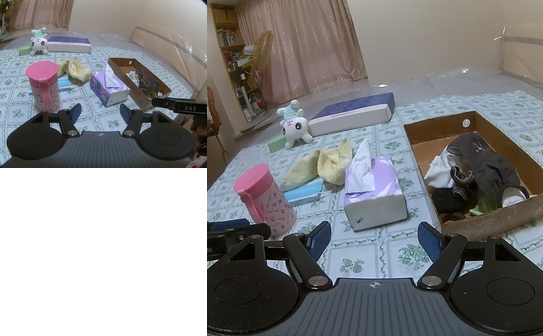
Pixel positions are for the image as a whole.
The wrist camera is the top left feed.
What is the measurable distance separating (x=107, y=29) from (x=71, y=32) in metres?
0.644

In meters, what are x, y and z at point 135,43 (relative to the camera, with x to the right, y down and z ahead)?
(0.637, -0.703, 1.589)

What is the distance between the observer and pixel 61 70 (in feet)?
1.289

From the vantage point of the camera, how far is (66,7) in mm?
1424

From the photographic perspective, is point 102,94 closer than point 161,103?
No

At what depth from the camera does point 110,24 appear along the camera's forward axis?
4.687 ft

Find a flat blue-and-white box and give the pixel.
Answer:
[68, 44]

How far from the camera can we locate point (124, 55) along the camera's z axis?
816mm

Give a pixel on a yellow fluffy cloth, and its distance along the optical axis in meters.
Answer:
[76, 69], 0.410 meters

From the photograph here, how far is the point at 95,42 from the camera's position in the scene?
96.8 centimetres

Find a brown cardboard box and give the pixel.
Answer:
[124, 72]

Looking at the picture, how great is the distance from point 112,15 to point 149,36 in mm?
732

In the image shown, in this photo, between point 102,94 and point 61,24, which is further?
point 61,24

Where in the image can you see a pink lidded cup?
[43, 85]

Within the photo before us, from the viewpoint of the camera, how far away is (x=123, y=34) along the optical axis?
1.649m

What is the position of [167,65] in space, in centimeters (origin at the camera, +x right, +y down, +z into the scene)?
(87.1, -21.2, 102.9)

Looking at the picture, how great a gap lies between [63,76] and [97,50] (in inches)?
17.27

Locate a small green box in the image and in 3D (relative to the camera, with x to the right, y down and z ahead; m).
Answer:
[25, 50], at (-0.519, -0.215, 0.483)

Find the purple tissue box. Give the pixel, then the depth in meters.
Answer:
(108, 89), 0.310 meters

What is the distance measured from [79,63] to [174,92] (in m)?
0.657

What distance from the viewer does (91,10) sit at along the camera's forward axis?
3.837ft

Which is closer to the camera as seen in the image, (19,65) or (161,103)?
(161,103)

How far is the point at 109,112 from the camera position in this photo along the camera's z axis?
0.317 meters
